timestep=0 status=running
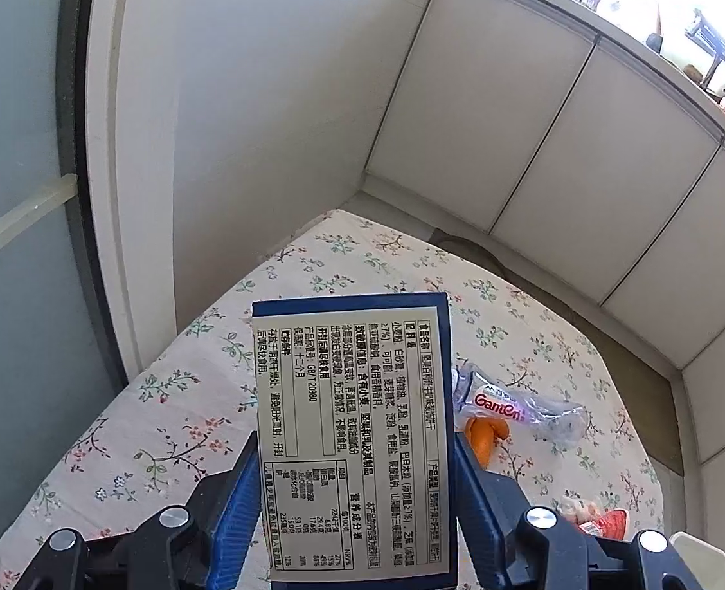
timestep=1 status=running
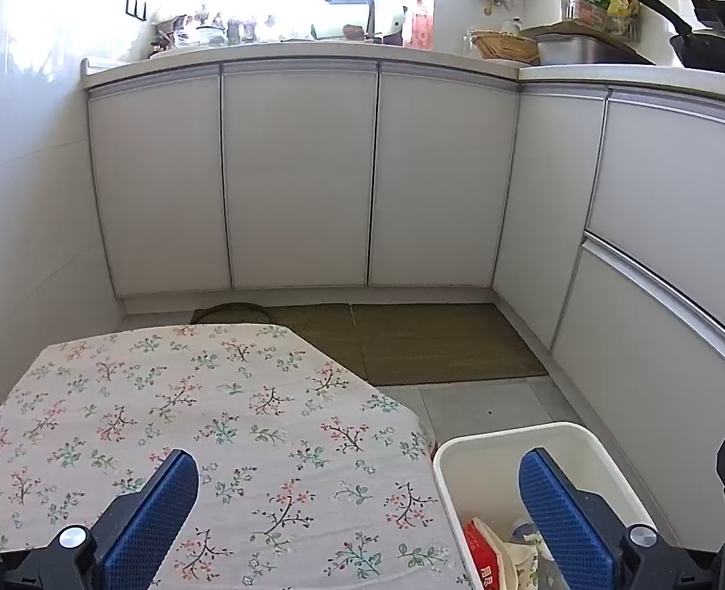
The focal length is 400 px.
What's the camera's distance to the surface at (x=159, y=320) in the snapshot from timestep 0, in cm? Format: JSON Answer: {"result_cm": 32.8}
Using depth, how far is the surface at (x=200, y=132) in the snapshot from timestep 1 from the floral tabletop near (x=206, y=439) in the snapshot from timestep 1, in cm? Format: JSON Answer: {"result_cm": 82.4}
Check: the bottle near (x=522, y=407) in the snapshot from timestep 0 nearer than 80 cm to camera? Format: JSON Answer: {"result": true}
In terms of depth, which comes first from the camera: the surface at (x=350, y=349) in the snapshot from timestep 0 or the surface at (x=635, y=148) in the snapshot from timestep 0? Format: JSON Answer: {"result": "surface at (x=350, y=349) in the snapshot from timestep 0"}
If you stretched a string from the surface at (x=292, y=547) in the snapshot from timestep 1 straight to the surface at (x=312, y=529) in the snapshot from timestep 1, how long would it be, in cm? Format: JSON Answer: {"result_cm": 2.5}
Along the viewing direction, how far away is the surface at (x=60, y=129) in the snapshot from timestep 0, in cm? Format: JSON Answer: {"result_cm": 15.4}
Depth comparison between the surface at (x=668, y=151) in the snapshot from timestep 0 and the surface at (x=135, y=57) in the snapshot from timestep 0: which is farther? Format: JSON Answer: {"result": "surface at (x=668, y=151) in the snapshot from timestep 0"}
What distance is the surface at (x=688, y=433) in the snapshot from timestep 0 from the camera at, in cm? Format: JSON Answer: {"result_cm": 83.2}
